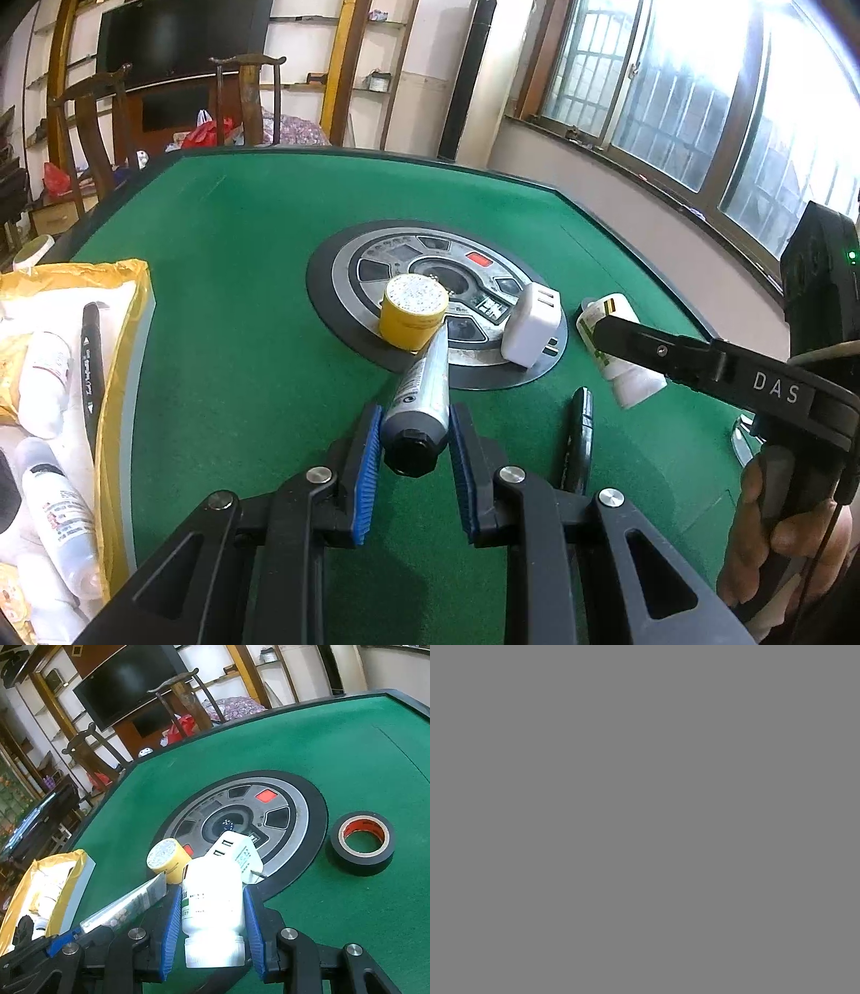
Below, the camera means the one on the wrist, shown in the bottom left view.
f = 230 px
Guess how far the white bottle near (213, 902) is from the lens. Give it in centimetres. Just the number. 9.5
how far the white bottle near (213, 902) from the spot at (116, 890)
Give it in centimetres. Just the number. 22.8
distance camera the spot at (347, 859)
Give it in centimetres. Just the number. 15.4
